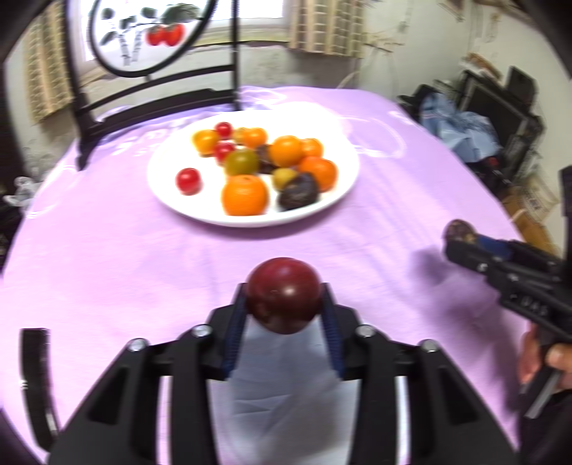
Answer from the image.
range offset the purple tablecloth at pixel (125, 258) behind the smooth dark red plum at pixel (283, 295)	89mm
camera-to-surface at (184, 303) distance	163mm
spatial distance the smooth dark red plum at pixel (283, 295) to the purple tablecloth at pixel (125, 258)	184mm
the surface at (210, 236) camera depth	205mm
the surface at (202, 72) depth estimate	305mm
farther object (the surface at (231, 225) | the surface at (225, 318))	the surface at (231, 225)
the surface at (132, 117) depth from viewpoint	324mm
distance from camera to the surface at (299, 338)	153mm
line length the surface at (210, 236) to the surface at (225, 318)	134mm
